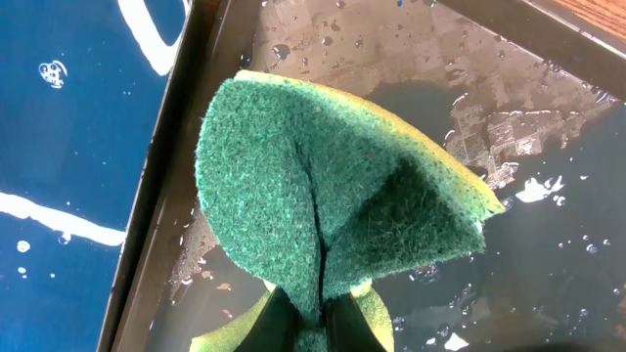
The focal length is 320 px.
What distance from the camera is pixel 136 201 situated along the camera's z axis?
147mm

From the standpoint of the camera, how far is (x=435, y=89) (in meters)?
0.149

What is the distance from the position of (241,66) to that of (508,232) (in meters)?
0.164

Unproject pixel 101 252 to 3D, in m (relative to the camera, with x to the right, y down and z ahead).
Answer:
(-0.105, 0.037, 0.155)

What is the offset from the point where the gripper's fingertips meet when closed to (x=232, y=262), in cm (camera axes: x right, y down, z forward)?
(-4.1, 1.1, 6.9)

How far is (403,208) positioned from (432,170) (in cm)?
1.1

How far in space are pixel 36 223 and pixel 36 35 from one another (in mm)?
84

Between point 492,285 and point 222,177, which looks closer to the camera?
point 222,177

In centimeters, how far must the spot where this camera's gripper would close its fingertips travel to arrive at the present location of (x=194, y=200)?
8.4

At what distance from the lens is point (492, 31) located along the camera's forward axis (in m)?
0.144

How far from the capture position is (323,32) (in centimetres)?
13.8

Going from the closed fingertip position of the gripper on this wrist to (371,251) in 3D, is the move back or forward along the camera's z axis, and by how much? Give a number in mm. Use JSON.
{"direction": "back", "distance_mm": 22}

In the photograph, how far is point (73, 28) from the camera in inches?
5.02

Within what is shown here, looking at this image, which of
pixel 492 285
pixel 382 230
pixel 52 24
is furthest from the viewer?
pixel 492 285

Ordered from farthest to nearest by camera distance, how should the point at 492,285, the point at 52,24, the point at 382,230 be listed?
1. the point at 492,285
2. the point at 52,24
3. the point at 382,230

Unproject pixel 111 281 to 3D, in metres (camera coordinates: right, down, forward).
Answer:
(-0.103, 0.053, 0.160)

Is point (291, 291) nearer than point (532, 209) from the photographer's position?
Yes

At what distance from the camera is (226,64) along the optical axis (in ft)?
0.449

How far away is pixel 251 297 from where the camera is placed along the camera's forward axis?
0.561 feet

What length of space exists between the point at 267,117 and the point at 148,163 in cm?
8.9

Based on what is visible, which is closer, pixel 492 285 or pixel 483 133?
pixel 483 133

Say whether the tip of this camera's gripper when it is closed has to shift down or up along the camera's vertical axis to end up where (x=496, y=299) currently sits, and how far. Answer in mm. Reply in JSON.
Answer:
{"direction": "down", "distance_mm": 39}

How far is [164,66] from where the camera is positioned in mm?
134

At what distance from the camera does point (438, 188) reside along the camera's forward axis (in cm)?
7.0

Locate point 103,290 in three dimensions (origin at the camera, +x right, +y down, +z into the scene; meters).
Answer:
(-0.108, 0.059, 0.161)

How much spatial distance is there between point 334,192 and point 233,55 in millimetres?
91

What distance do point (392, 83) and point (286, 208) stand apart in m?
0.098
